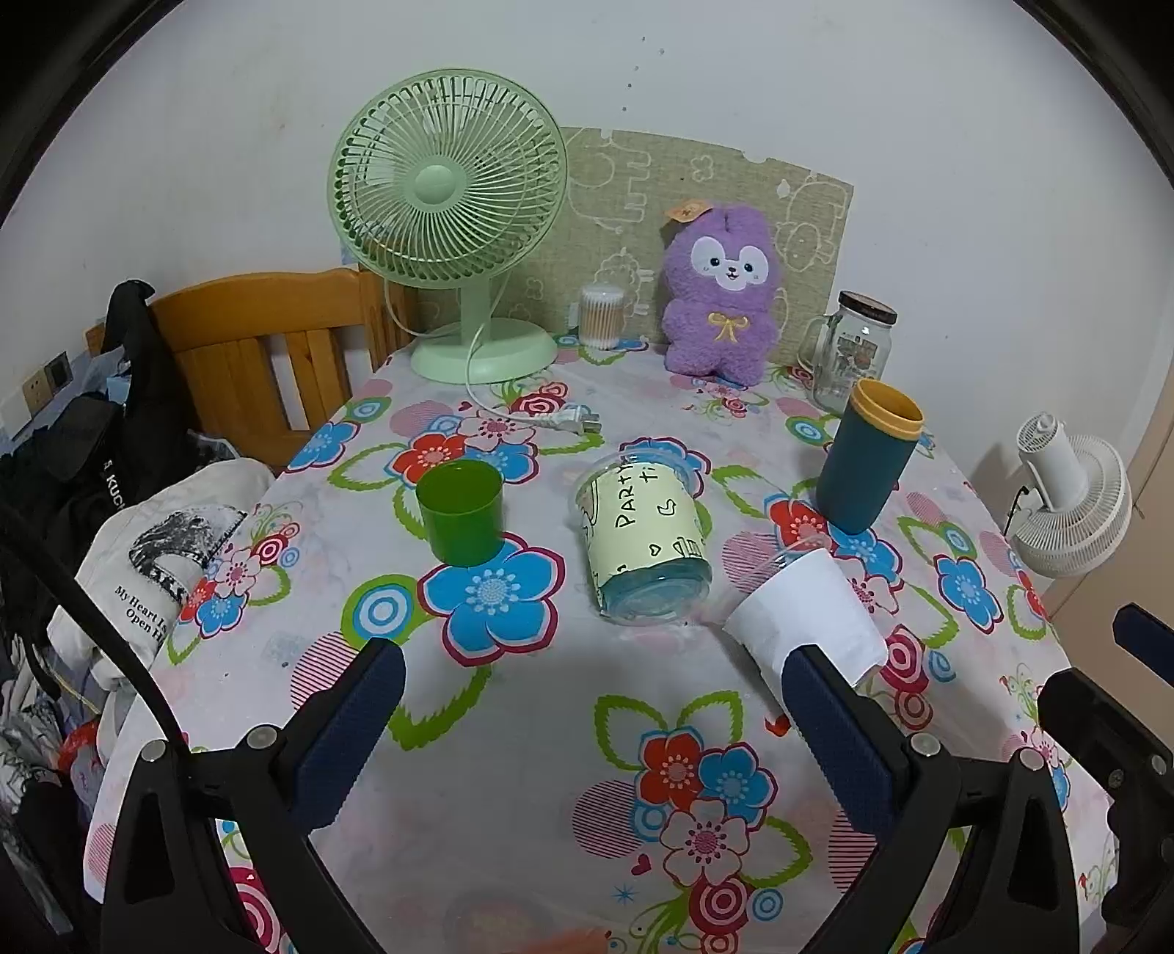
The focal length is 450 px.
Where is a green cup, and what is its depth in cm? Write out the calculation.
Location: (458, 494)
Endpoints: (459, 459), (459, 566)
Size in the image = 566 - 459 = 107 px
Physical size ≈ 6.7 cm
Distance from the camera = focal length * physical size / size in the image = 450 * 6.7 / 107 = 28.2 cm
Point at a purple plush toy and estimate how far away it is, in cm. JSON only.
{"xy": [723, 273], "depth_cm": 43.6}
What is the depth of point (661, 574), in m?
0.209
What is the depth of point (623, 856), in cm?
15.2
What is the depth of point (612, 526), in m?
0.223
